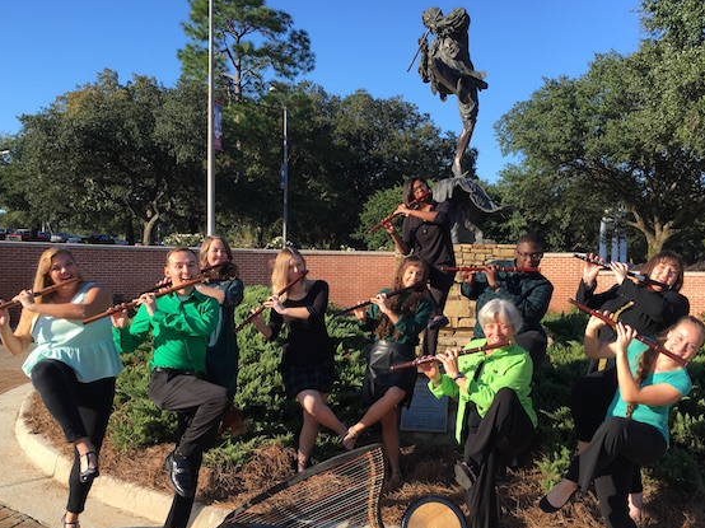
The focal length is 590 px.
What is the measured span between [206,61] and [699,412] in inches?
1309

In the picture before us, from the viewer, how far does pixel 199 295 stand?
11.6 feet

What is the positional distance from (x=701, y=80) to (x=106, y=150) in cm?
2711

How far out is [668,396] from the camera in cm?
280

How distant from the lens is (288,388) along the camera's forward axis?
3.97 meters

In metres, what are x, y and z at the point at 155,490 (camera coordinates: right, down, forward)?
(-1.31, 1.51, 3.93)

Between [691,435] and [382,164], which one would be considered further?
[382,164]

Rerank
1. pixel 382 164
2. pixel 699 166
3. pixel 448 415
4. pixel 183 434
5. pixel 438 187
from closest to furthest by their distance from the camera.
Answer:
pixel 183 434 → pixel 448 415 → pixel 438 187 → pixel 699 166 → pixel 382 164

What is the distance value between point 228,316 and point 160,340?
0.42m

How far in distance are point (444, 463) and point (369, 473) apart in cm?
104

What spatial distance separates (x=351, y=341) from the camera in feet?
18.8

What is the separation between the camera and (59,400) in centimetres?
331

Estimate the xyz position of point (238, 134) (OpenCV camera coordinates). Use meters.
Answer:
(-6.08, -6.93, 32.12)

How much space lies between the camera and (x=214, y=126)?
57.3ft

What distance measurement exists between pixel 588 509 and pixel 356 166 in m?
40.2

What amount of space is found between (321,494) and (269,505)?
0.98 feet

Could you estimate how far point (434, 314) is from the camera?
4.32m

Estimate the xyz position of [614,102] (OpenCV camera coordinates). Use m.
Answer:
(10.56, -6.52, 23.68)

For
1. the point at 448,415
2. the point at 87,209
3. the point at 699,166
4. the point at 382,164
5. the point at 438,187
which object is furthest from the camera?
the point at 382,164

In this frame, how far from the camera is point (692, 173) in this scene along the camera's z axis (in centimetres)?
2444

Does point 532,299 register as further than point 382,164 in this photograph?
No

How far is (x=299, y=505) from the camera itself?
3357mm

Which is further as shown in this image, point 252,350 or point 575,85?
point 575,85
